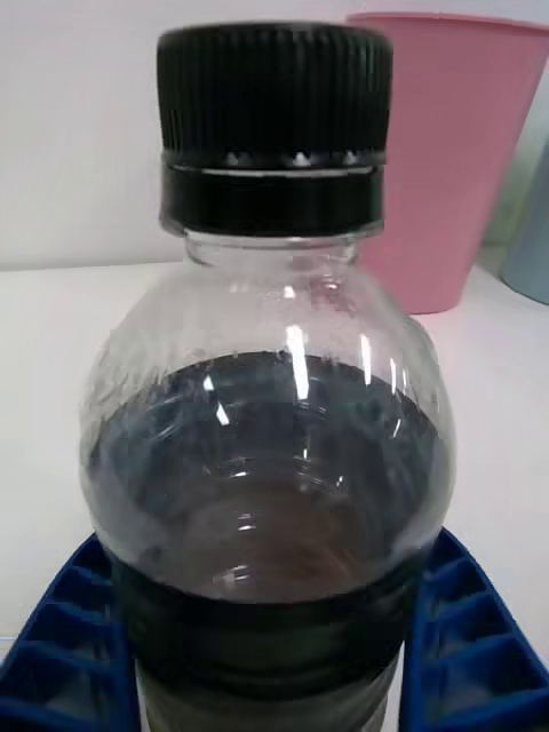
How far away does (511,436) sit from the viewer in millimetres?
276

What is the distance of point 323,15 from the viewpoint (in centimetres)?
39.4

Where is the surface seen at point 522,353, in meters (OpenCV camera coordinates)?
(0.202, -0.012, 0.363)

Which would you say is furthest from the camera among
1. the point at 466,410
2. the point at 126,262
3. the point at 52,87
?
the point at 126,262

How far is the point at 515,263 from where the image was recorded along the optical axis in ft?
1.570

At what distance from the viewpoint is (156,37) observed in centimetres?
36.9

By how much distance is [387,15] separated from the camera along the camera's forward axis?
30.7cm

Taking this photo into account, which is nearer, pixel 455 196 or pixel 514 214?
pixel 455 196

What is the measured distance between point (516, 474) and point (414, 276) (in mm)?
196

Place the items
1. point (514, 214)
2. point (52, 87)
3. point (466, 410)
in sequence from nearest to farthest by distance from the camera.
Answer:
point (466, 410) → point (52, 87) → point (514, 214)

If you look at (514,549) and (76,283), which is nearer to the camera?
(514,549)

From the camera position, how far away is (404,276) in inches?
15.26

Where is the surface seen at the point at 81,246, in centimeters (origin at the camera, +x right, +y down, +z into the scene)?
(-18.7, -12.0, 43.9)

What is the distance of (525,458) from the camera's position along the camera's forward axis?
260mm

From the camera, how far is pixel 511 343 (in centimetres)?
37.7

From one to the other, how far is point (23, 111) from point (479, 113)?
36.2cm

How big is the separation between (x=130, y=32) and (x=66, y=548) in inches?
15.40

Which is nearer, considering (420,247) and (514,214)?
(420,247)

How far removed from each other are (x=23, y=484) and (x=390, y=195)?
0.322m

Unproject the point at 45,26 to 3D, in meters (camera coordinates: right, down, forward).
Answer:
(-0.177, -0.265, 0.346)

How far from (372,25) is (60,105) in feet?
0.846

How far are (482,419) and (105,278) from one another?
344 millimetres

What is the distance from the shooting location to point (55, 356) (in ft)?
1.025
